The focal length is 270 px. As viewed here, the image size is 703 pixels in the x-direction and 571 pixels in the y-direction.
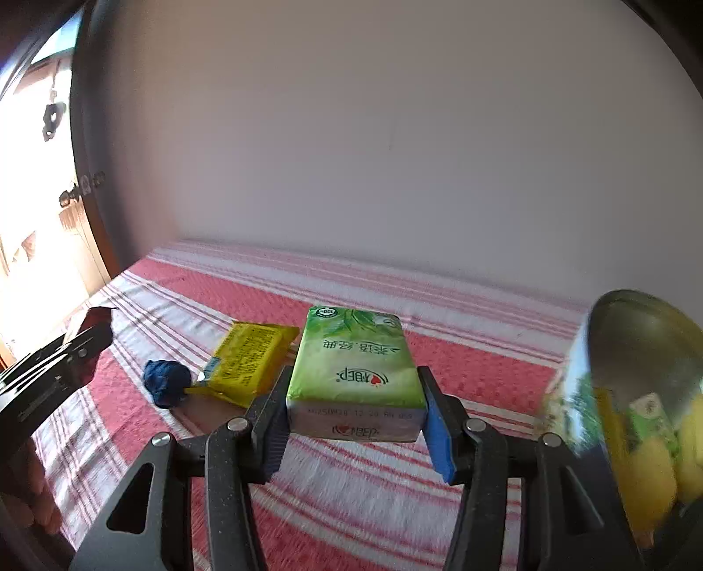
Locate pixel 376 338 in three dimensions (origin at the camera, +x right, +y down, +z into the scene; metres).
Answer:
(0.012, 0.016, 0.121)

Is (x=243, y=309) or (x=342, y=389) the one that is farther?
(x=243, y=309)

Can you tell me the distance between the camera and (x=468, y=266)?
27.3cm

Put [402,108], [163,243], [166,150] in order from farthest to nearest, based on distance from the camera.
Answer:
[163,243] → [166,150] → [402,108]

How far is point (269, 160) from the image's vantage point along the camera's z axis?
300 mm

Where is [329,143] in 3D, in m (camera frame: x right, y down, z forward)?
(-0.023, -0.171, 0.257)

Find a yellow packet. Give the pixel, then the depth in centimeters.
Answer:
(251, 360), 18.0 centimeters

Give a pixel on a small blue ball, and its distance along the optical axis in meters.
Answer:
(166,381), 0.155 meters

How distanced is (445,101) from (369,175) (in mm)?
112

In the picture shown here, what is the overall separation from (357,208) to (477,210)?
0.426 feet

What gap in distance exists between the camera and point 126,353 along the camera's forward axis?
8.32 inches

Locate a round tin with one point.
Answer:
(633, 395)

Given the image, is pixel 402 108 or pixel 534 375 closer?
pixel 534 375

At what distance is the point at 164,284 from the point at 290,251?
0.19 m

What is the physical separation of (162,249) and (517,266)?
0.59 metres

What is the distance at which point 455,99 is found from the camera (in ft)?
0.59

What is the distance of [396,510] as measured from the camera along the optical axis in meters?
0.11

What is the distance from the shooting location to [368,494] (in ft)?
0.39

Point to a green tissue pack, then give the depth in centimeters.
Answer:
(356, 369), 10.3 centimeters

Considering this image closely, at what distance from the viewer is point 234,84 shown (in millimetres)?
247

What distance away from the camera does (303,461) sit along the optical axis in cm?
13.6
